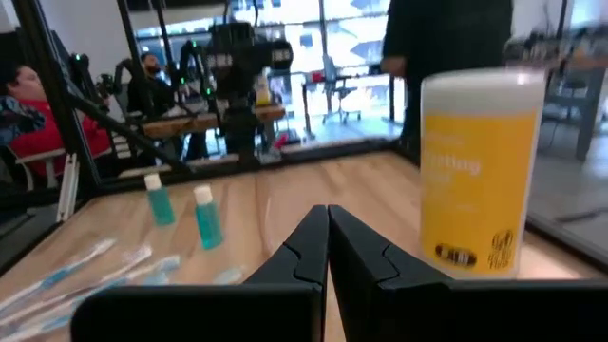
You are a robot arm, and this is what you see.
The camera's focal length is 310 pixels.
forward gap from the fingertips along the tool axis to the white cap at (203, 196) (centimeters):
30
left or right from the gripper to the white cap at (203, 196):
left
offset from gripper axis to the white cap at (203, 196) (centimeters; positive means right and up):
[-15, -14]
